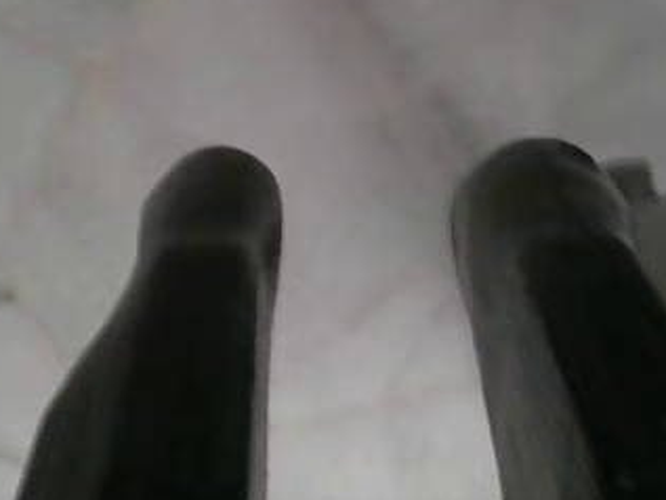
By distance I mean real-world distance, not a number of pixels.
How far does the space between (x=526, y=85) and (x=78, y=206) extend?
32.2 cm

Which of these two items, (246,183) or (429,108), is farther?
(429,108)

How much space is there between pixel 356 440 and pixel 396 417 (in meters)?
0.033

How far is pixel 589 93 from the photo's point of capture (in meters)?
0.567

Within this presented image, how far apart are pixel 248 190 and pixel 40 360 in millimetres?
584

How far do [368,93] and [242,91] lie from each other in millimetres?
87

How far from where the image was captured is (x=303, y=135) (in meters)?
0.585

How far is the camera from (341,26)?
0.570 metres

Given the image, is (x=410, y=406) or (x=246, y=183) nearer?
(x=246, y=183)

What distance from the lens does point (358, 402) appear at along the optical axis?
61.6 cm

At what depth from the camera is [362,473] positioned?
0.625m

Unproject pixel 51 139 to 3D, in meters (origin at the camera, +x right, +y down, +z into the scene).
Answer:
(-0.199, -0.079, 0.598)

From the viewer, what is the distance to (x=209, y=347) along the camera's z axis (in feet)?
0.211

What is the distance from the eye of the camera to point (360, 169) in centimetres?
58.7

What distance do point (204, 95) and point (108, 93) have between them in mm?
69

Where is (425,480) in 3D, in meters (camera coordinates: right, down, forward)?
(0.065, 0.159, 0.623)

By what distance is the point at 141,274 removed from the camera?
0.246ft

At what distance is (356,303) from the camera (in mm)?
605

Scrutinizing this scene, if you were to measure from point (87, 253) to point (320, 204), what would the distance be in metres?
0.171

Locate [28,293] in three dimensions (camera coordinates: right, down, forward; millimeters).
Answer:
(-220, 30, 619)
